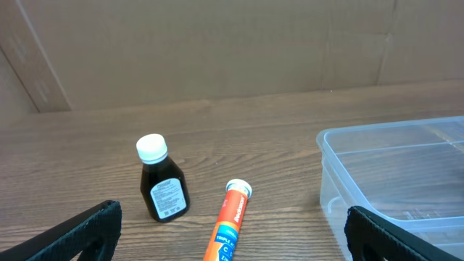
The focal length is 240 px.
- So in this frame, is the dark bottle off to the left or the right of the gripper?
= left
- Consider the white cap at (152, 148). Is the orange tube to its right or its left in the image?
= right
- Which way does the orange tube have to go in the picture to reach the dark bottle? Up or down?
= up
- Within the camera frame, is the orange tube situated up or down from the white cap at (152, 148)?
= down
